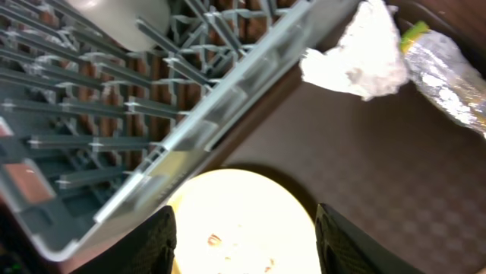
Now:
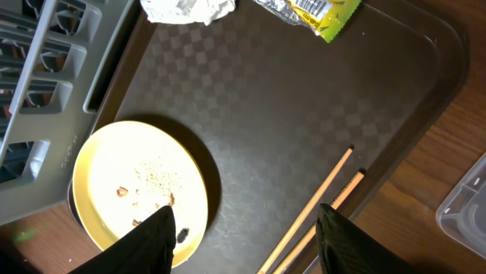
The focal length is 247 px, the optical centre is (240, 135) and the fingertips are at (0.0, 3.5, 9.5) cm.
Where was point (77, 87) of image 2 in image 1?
[217, 129]
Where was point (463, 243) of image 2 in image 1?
out of view
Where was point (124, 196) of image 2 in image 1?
[215, 246]
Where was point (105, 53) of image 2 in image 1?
[252, 101]
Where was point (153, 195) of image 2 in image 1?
[252, 254]
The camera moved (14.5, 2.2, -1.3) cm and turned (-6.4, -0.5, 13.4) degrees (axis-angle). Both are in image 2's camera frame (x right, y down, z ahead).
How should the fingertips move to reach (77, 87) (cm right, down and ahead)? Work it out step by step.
In image 1: (217, 129)
Lens distortion: small
With the camera's turn undone = (217, 129) rotated by (6.4, 0.5, -13.4) degrees = (215, 107)
Parallax in x = 215 - 77 = 138 px
Pixels from centre = 215 - 240 = -25 px
Depth = (focal length * move right - pixels from centre * move ahead) / parallax = (247 * 14.5 - (-25) * (-1.3)) / 138 = (3581.5 - 32.5) / 138 = 3549 / 138 = 25.7 cm
Right of the camera ≈ -17.2 cm
Down from the camera ≈ -5.0 cm
From the fingertips = (right, down, depth) - fingertips = (-17.2, -5.0, 25.7) - (0.0, 3.5, 9.5) = (-17.2, -8.5, 16.2) cm
Between the fingers? no
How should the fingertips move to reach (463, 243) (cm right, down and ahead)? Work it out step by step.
In image 1: out of view, so can't triangulate
Estimated depth ≈ 22.7 cm
Right of the camera ≈ 20.7 cm
Down from the camera ≈ 10.0 cm
From the fingertips = (right, down, depth) - fingertips = (20.7, 10.0, 22.7) - (0.0, 3.5, 9.5) = (20.7, 6.5, 13.2) cm
Between the fingers? no
